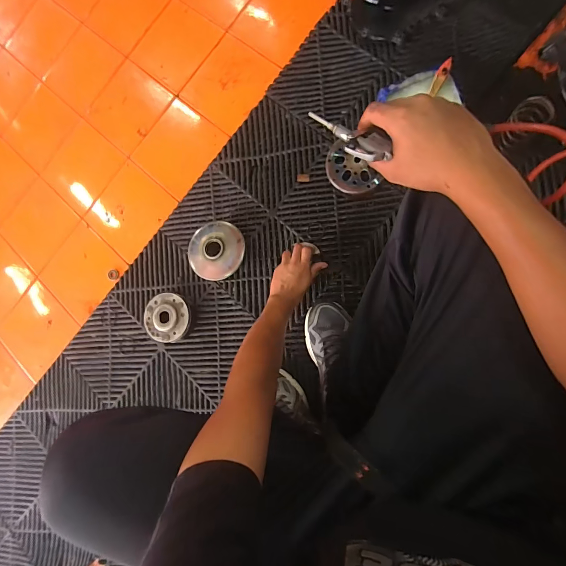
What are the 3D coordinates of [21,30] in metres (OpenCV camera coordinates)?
(-0.751, -0.724, 0.909)

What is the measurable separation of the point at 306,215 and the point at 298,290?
18.5 centimetres

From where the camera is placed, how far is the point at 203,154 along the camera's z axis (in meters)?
0.757

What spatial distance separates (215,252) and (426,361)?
1.595 feet

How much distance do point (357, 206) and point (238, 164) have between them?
0.297 m

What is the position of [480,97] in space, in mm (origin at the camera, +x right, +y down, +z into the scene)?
(447, -419, 717)

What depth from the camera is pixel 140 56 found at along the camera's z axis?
0.818m

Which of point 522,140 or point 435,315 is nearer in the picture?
point 435,315

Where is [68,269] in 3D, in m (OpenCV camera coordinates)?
(-0.538, -0.034, 0.794)

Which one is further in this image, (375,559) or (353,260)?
(353,260)

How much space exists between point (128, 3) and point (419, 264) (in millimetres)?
1024

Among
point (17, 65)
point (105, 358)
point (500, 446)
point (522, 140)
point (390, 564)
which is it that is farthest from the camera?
point (17, 65)

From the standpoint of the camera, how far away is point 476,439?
0.314 metres

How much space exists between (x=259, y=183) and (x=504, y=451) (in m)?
0.642

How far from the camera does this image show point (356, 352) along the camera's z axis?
48.5 centimetres

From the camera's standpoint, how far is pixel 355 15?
680 mm

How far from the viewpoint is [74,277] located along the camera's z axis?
2.609 ft

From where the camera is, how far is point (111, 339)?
76.7cm

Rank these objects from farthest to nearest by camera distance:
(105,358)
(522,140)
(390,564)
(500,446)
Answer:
(105,358), (522,140), (500,446), (390,564)

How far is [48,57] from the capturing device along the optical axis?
0.875 metres

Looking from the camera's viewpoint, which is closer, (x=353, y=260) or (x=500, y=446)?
(x=500, y=446)

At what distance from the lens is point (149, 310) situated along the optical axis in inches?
28.56

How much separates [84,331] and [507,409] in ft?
2.816
